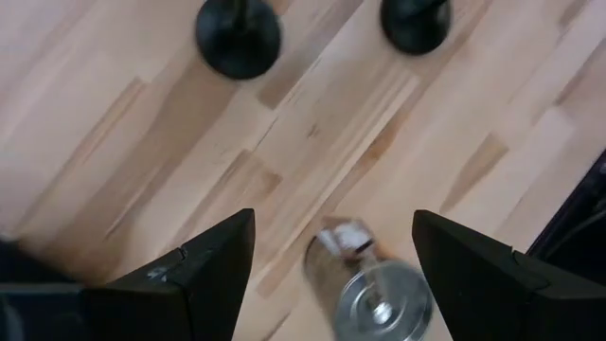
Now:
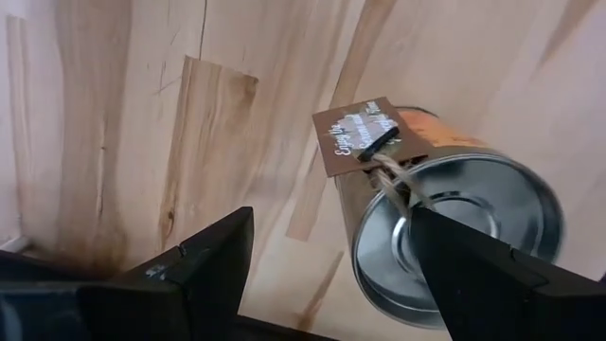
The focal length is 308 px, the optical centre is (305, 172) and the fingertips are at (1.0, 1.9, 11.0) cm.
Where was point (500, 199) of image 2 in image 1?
[409, 294]
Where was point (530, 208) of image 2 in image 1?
[424, 301]
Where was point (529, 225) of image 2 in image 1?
[419, 308]
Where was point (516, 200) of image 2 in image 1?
[416, 295]
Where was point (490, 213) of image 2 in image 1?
[404, 299]
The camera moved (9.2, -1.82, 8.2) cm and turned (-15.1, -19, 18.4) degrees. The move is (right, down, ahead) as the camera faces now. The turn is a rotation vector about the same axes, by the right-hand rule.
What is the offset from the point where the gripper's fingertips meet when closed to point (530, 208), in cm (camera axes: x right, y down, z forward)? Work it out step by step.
Same point in image 1: (424, 301)
Lens distortion: small
Corrected for the turn = (424, 301) rotated by (15.1, 19, -18.4) degrees = (580, 164)
Shift in x = 580 - 530 = 50 px
Pixels from centre = 580 - 305 = 275 px
Depth = (focal length * move right - pixels from centre * move ahead) / shift = (308 * 9.2 - 275 * 8.2) / 50 = (2833.6 - 2255) / 50 = 578.6 / 50 = 11.6 cm
Right of the camera: about 8.6 cm
Down from the camera: about 1.4 cm
Offset = (right, down, depth) - fingertips = (8.6, 1.4, 11.6) - (1.0, 1.9, 11.0) = (7.6, -0.5, 0.6) cm
Between the fingers? no
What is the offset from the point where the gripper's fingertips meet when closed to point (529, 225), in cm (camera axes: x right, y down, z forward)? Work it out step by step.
Same point in image 1: (419, 308)
Lens distortion: small
Corrected for the turn = (419, 308) rotated by (15.1, 19, -18.4) degrees = (575, 173)
Shift in y = 173 - 225 = -52 px
Pixels from centre = 173 - 172 = 1 px
Depth = (focal length * move down - pixels from centre * move ahead) / shift = (308 * (-1.82) - 1 * 8.2) / (-52) = (-560.56 - 8.2) / (-52) = -568.76 / (-52) = 10.9 cm
Right of the camera: about 8.1 cm
Down from the camera: about 1.9 cm
Offset = (right, down, depth) - fingertips = (8.1, 1.9, 10.9) - (1.0, 1.9, 11.0) = (7.1, 0.0, -0.1) cm
Between the fingers? no
